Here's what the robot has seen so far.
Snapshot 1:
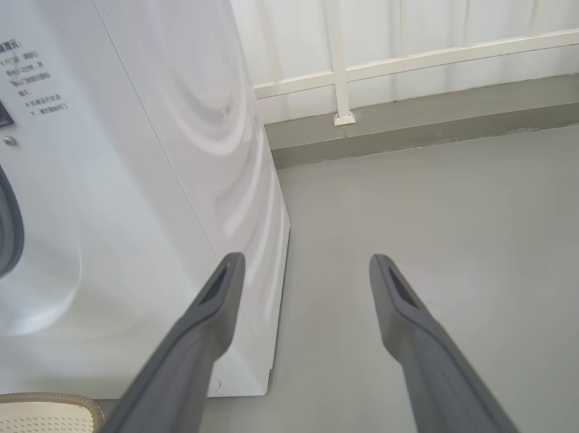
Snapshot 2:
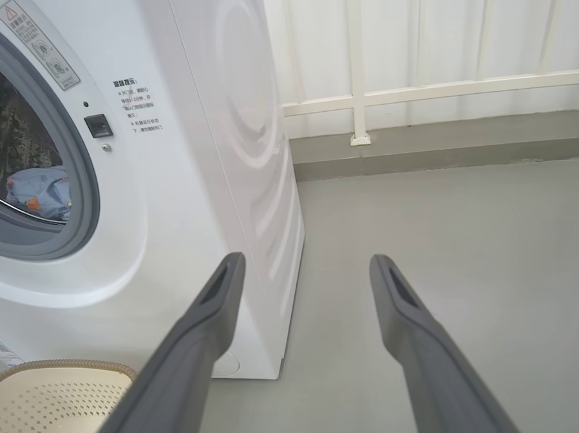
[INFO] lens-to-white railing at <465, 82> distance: 96 cm
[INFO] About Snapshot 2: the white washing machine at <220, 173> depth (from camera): 34 cm
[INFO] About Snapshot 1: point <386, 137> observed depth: 90 cm
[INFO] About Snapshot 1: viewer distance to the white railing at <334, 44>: 88 cm
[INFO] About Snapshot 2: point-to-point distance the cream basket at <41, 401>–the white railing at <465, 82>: 128 cm
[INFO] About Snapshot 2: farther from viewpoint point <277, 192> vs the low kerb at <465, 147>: the low kerb at <465, 147>
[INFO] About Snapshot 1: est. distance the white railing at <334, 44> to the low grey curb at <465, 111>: 42 cm
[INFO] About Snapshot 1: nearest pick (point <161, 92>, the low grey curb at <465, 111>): point <161, 92>
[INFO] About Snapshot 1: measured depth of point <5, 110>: 23 cm
